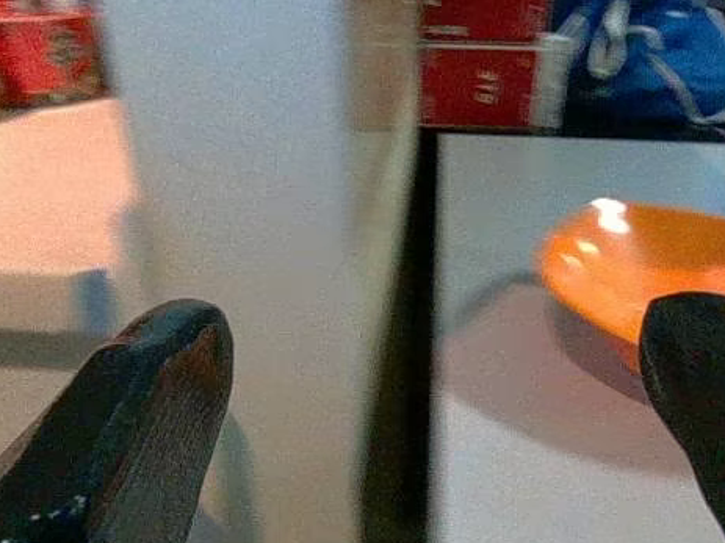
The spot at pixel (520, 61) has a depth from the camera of 79.2 cm.
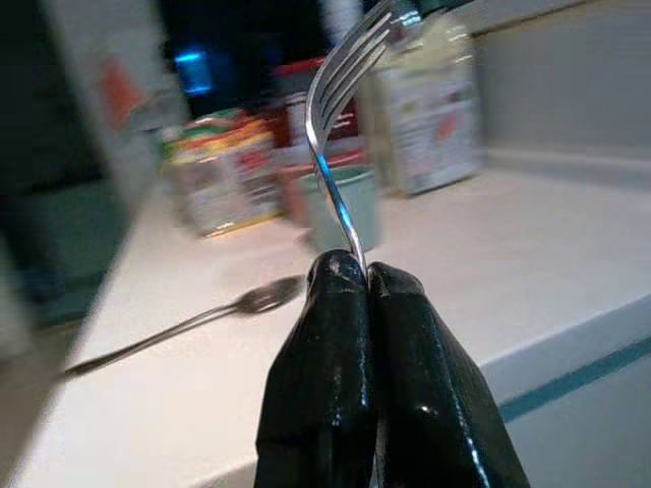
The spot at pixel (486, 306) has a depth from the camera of 30.9 cm.
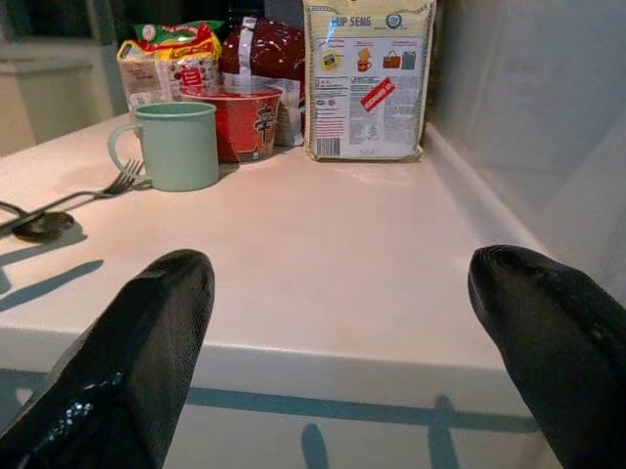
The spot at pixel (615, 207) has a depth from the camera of 18.3 cm.
